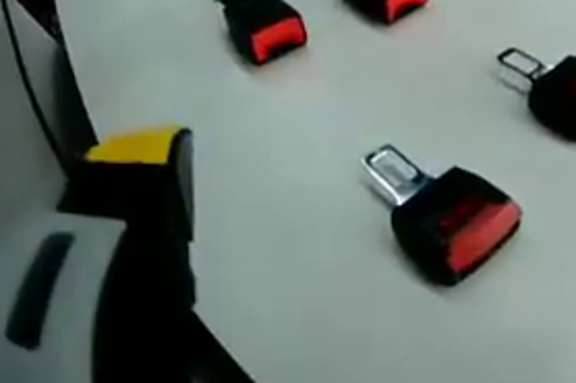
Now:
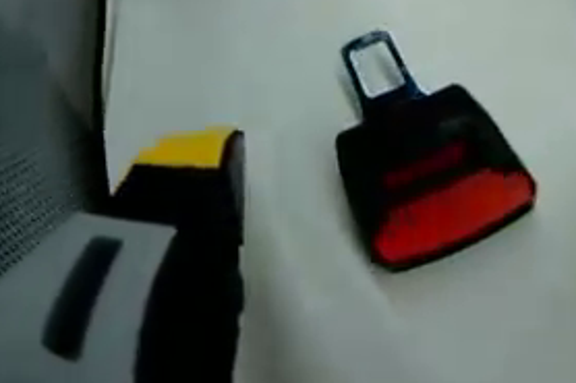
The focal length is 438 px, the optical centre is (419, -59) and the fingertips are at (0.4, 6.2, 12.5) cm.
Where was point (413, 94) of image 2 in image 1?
[426, 178]
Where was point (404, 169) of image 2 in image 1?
[450, 214]
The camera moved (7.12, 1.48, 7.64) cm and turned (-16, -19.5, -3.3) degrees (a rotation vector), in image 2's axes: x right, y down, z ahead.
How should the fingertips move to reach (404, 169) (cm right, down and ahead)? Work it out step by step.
Match in image 1: (450, 214)
Lens distortion: large, but it has little effect on this depth
Without the rotation = (450, 214) rotated by (16, 19.5, 3.3) degrees = (584, 84)
Shift in x = 584 - 404 = 180 px
Pixels from centre = 584 - 419 = 165 px
Depth = (focal length · move right - pixels from centre · move ahead) / shift = (438 · 7.12 - 165 · 7.64) / 180 = (3118.56 - 1260.6) / 180 = 1857.96 / 180 = 10.3 cm
Right of the camera ≈ -0.4 cm
Down from the camera ≈ 6.0 cm
Offset = (right, down, depth) - fingertips = (-0.4, 6.0, 10.3) - (0.4, 6.2, 12.5) = (-0.8, -0.2, -2.2) cm
Would the fingertips close on that exact spot? yes
